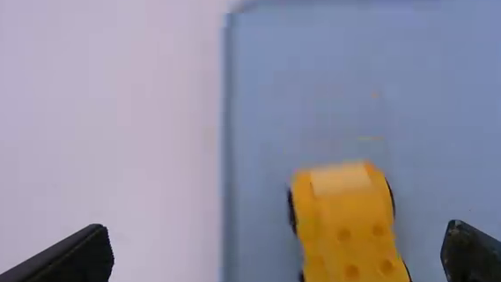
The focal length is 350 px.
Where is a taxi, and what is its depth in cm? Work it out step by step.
Position in the image: (349, 245)
Endpoints: (303, 254), (393, 240)
Apparent span = sqrt((393 - 303)^2 + (254 - 240)^2) = 91 px
Real span: about 4.6 cm
Depth = focal length * real span / apparent span = 350 * 4.6 / 91 = 17.7 cm
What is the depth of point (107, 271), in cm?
9.5
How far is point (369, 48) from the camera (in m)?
0.261
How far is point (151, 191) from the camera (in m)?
0.237
